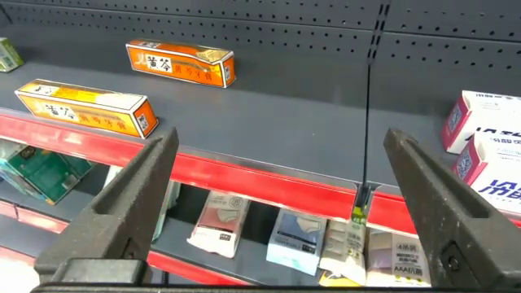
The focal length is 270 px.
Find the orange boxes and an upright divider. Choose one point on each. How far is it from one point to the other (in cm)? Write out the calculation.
Orange boxes: pixel (85, 106), depth ≈ 32.2 cm
Upright divider: pixel (368, 106), depth ≈ 37.4 cm
Difference across the image ≈ 36.6 cm
Depth difference = 37.4 - 32.2 = 5.2 cm
Distance = √(difference across the image² + depth difference²) = √(36.6² + 5.2²) = 37.0 cm
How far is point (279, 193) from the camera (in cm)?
30.3
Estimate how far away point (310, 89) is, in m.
0.411
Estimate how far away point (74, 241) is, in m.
0.071
